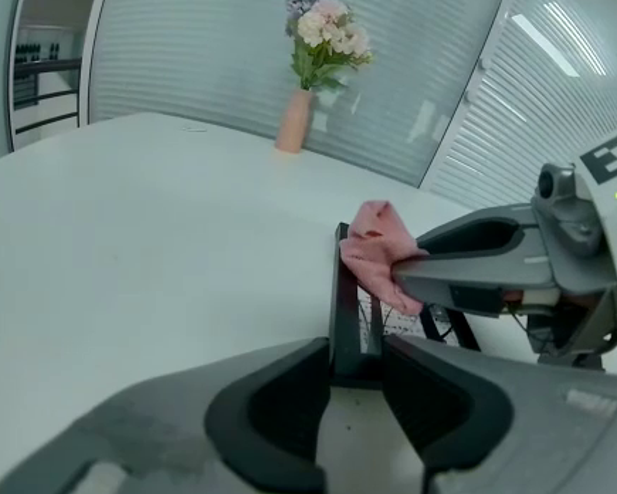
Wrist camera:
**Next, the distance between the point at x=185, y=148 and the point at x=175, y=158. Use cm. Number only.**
4.9

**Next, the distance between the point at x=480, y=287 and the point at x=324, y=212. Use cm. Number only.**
18.6

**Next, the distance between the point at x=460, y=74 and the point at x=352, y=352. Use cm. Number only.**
61.3

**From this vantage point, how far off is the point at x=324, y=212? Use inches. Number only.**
9.8

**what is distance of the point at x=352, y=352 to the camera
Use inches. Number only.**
4.9

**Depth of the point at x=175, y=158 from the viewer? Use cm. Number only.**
26.6

